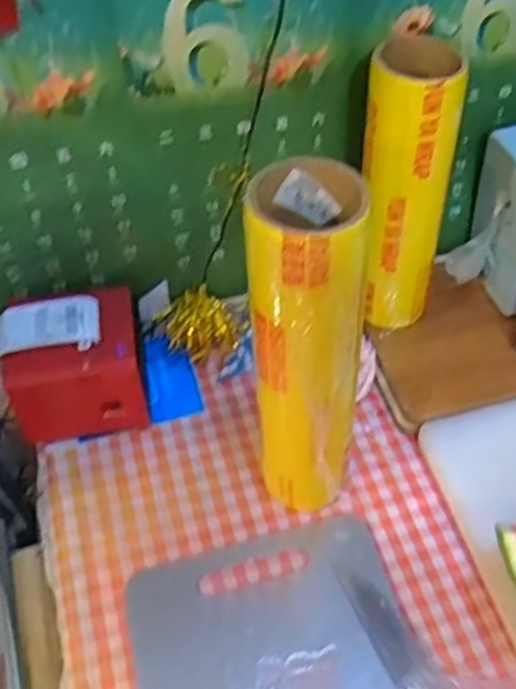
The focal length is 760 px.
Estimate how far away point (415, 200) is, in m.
0.761
